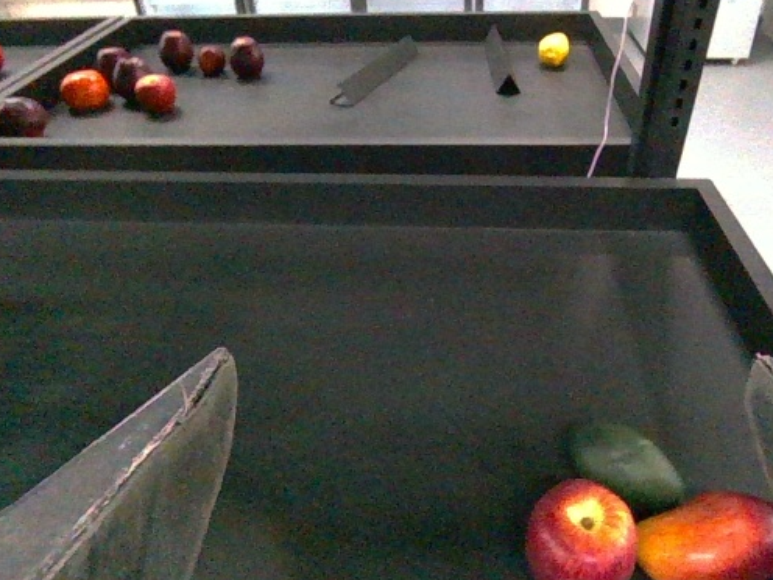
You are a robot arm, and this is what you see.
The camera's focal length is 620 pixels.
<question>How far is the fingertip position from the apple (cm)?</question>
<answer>Roughly 38.5 centimetres.</answer>
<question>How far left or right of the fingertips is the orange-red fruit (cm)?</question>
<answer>18.7 centimetres to the right.</answer>
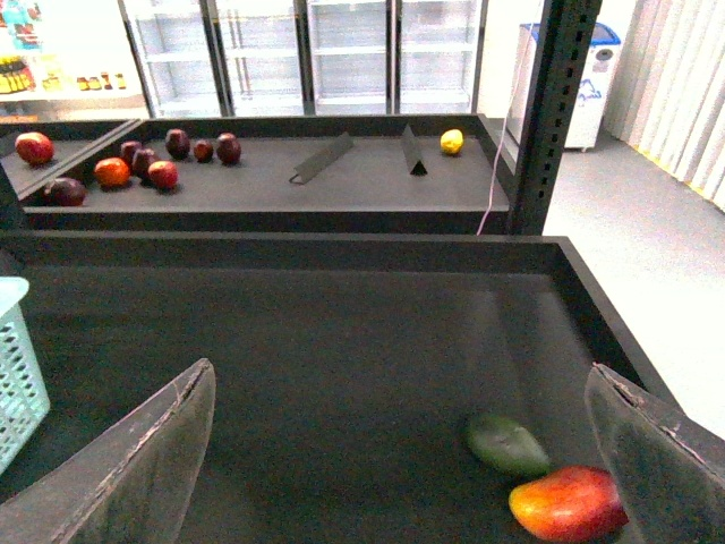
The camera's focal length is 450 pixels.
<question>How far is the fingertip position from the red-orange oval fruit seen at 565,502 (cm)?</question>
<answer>Roughly 42.6 centimetres.</answer>
